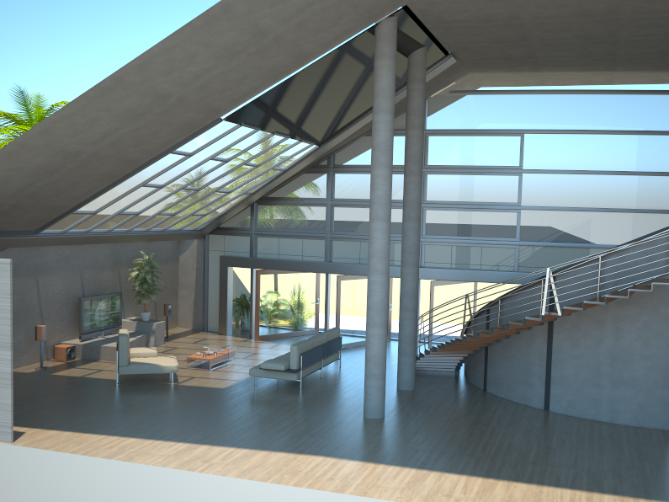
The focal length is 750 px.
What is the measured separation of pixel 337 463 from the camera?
10641mm

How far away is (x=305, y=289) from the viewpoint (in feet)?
71.4

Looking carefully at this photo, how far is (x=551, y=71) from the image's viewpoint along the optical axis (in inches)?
700

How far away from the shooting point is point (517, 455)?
11168mm

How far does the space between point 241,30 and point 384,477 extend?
6610mm

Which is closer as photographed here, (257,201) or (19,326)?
(19,326)

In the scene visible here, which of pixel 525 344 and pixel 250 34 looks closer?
pixel 250 34

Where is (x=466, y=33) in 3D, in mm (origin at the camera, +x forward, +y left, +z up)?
(14453, -2555, 4199)

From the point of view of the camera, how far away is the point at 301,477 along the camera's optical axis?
10.0m

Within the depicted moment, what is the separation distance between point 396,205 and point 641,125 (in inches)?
245

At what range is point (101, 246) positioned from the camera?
19159 millimetres

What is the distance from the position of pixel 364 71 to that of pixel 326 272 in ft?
21.6

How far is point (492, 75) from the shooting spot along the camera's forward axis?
60.9 feet

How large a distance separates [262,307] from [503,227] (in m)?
6.96

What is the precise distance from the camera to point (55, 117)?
35.7ft

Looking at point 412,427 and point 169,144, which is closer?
point 412,427

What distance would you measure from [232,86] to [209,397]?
584 cm

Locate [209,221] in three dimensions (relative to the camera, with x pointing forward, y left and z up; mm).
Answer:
(20781, 3431, 820)

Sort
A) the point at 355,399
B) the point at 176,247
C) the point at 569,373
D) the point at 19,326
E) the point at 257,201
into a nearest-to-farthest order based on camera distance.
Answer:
the point at 569,373, the point at 355,399, the point at 19,326, the point at 257,201, the point at 176,247

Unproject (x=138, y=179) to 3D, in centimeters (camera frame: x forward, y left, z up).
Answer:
(1493, 386, 140)

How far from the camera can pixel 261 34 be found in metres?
11.3

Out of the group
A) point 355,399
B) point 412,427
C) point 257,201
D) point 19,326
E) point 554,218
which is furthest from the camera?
point 257,201

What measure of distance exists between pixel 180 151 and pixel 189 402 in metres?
4.75
